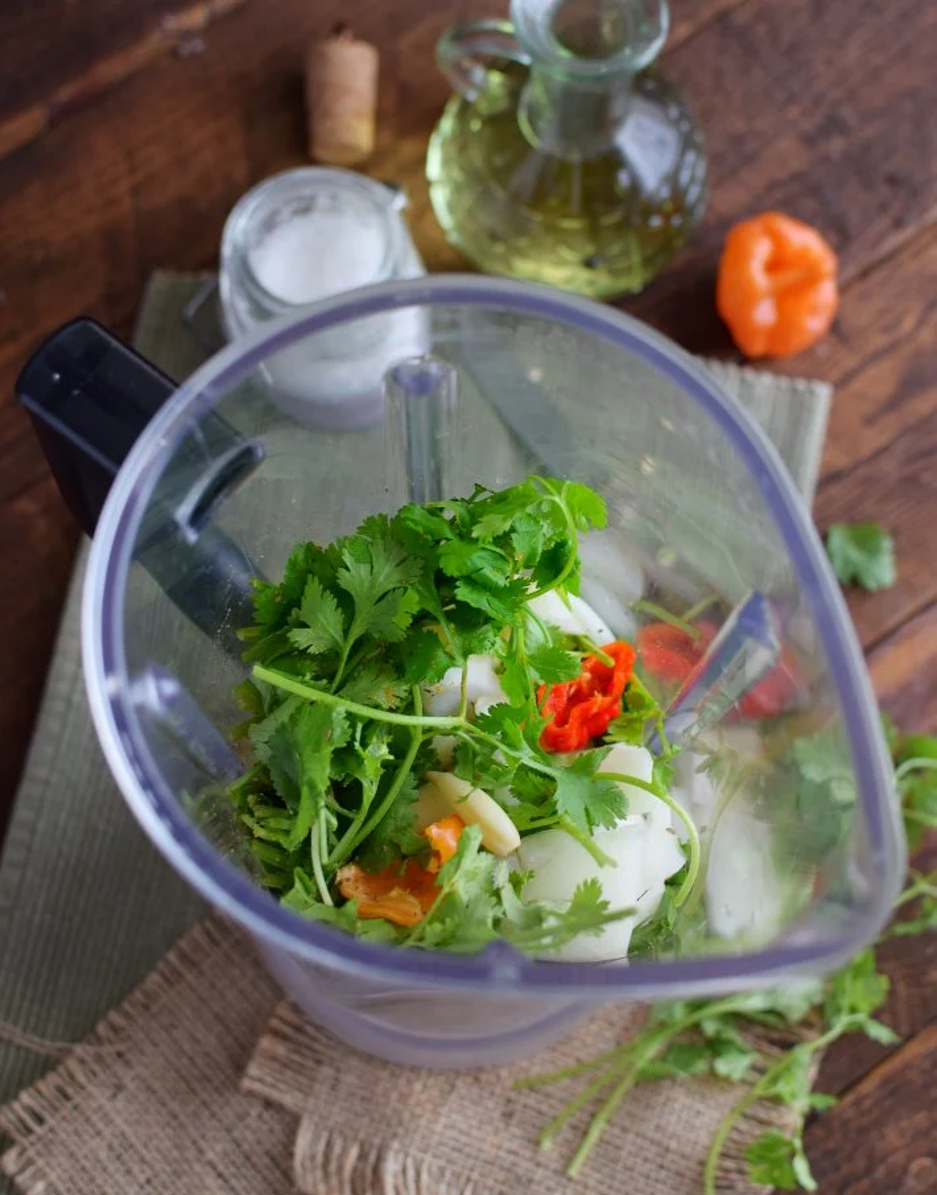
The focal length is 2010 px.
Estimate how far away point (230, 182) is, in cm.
65.9
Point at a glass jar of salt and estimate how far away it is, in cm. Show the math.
Position in the image: (312, 267)
Endpoints: (298, 169), (349, 425)
Apparent size = sqrt((349 - 298)^2 + (425 - 169)^2) = 261 px
Real size: about 7.8 cm
Depth = focal length * real size / apparent size = 2010 * 7.8 / 261 = 60.1 cm
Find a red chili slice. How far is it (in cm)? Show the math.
Position in the image: (586, 700)
Endpoints: (545, 750), (631, 646)
Apparent size = sqrt((631 - 545)^2 + (750 - 646)^2) = 135 px
Real size: about 3.1 cm
Depth = focal length * real size / apparent size = 2010 * 3.1 / 135 = 46.2 cm
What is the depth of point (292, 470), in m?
0.477
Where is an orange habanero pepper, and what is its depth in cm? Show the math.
Position in the image: (776, 285)
Endpoints: (772, 211), (780, 355)
Apparent size = sqrt((780 - 772)^2 + (355 - 211)^2) = 144 px
Real size: about 4.6 cm
Depth = focal length * real size / apparent size = 2010 * 4.6 / 144 = 64.2 cm
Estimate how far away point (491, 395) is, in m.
0.482
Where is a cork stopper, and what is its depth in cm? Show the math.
Position in the image: (341, 98)
Endpoints: (341, 165), (342, 25)
Apparent size = sqrt((342 - 341)^2 + (165 - 25)^2) = 140 px
Real size: about 4.5 cm
Depth = focal length * real size / apparent size = 2010 * 4.5 / 140 = 64.6 cm
